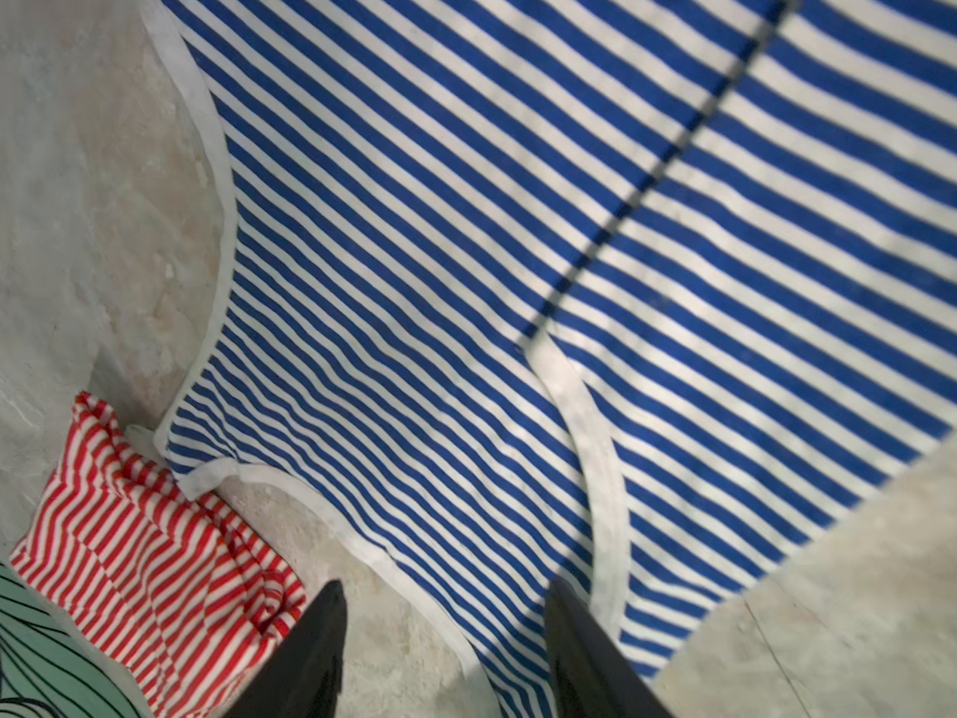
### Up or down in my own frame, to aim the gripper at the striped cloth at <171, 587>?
Down

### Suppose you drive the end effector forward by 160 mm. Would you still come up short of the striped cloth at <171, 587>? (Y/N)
N

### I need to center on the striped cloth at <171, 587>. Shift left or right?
Left

